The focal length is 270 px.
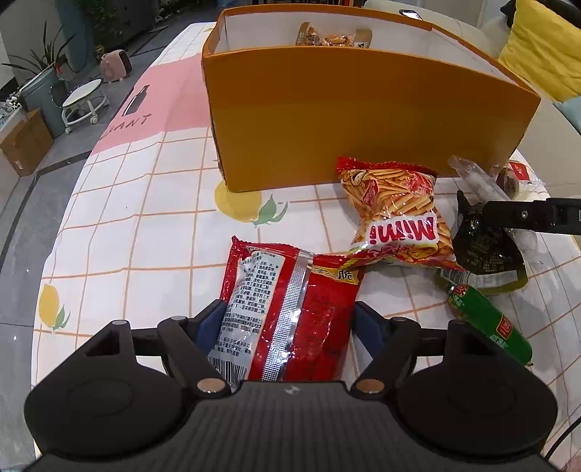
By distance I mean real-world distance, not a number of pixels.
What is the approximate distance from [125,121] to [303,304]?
331 millimetres

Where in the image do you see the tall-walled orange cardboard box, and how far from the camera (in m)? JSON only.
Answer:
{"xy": [363, 120], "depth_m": 0.166}

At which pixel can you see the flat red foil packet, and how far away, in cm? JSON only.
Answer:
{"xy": [291, 309], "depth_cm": 13.1}

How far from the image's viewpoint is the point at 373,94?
0.489 ft

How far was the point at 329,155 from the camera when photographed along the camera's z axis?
19.2 centimetres

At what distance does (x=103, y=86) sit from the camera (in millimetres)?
1313

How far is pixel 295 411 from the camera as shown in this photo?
52mm

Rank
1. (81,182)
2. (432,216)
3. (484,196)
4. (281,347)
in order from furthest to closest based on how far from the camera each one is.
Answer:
(81,182), (484,196), (432,216), (281,347)

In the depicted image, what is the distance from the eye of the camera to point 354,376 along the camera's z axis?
140 millimetres

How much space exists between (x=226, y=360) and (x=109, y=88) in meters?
1.974

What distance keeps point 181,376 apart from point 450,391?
71mm

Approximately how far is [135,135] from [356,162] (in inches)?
9.81

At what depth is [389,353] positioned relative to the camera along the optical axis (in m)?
0.075

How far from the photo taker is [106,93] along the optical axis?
1.230 meters

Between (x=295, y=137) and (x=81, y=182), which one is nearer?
(x=295, y=137)

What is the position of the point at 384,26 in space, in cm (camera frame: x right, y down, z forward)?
(12.3, -28.9, 26.0)

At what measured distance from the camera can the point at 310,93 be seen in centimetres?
14.5

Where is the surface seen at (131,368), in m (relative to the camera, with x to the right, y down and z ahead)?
(-0.044, 0.034, 0.059)

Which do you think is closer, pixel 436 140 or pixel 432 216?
pixel 432 216
